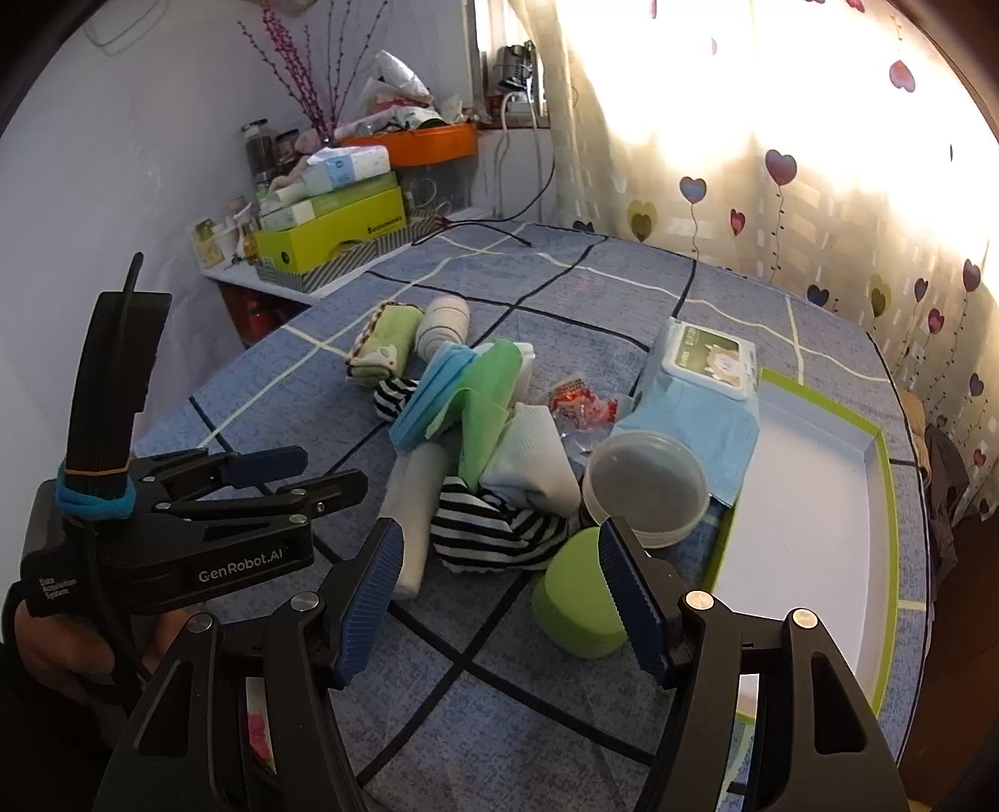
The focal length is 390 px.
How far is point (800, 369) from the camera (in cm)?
33.5
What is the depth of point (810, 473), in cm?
24.3
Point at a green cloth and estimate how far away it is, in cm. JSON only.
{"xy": [480, 401], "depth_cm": 20.8}
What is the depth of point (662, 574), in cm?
8.4
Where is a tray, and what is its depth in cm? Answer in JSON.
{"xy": [813, 531], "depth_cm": 20.7}
